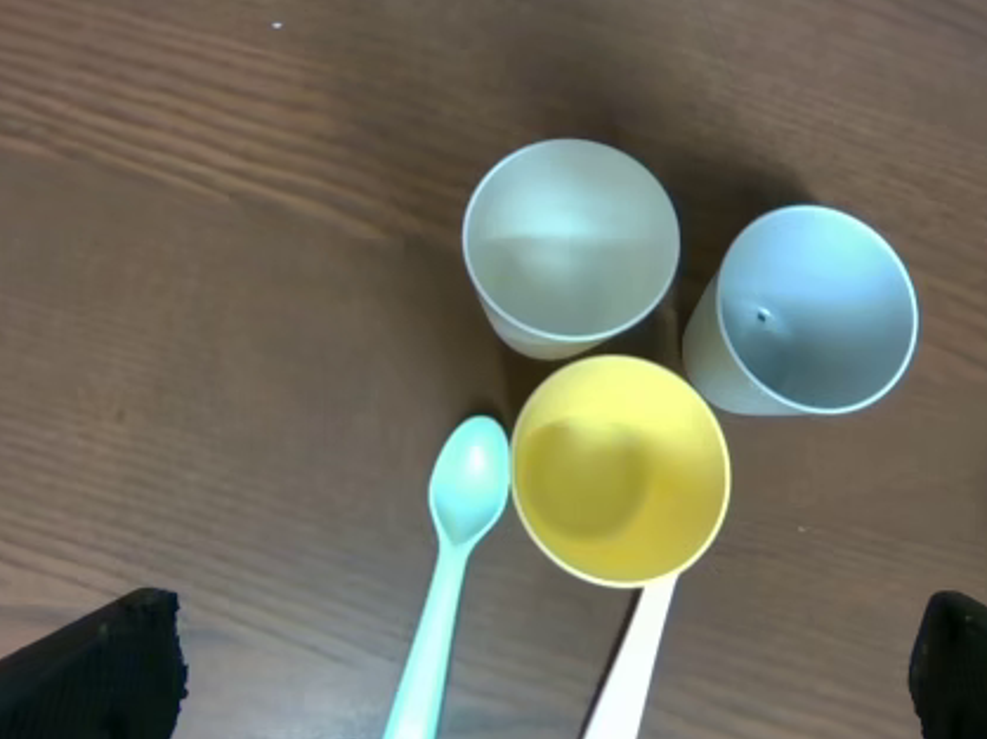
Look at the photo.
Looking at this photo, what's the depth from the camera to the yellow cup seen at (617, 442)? 336 mm
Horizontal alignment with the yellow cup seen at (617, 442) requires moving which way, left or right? Right
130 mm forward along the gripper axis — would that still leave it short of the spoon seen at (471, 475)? Yes
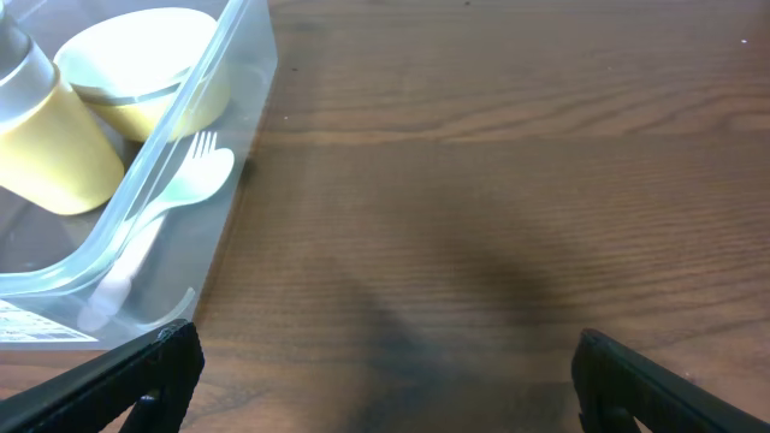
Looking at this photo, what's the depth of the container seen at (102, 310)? 176 mm
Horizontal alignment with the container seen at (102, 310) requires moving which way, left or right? Left
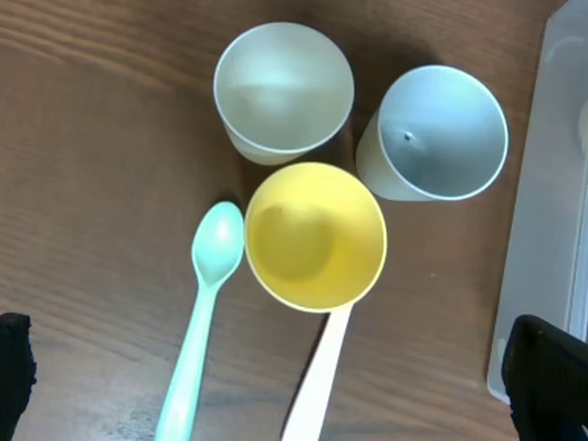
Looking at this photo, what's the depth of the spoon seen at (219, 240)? 327 mm
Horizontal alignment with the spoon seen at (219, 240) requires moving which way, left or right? Left
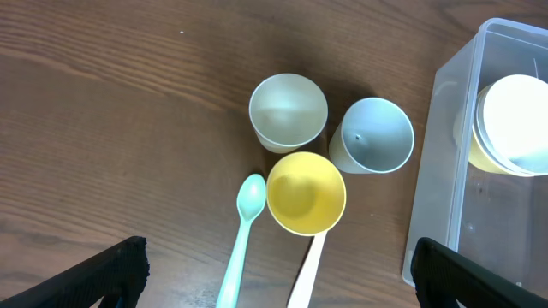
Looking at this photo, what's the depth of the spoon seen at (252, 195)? 327 mm
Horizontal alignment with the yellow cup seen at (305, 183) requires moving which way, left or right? Right
